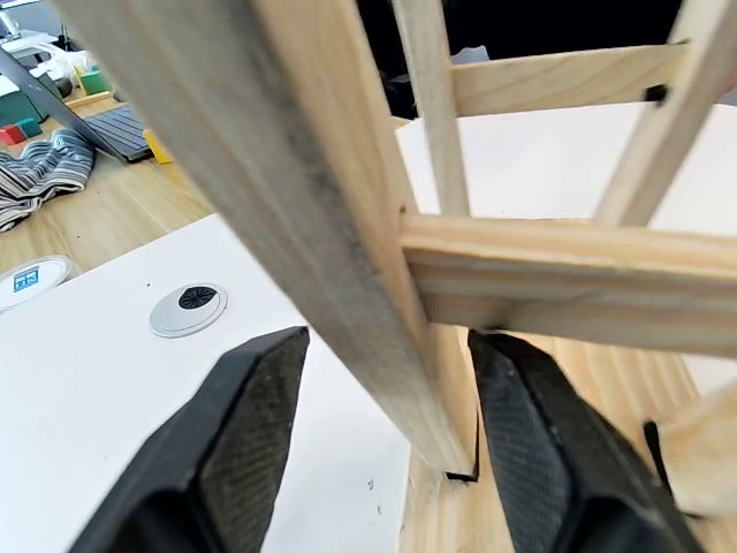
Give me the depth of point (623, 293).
~6.8 cm.
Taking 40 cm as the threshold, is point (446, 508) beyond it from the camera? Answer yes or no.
No.
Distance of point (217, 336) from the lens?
~26.4 cm.
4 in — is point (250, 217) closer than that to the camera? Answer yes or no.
Yes.
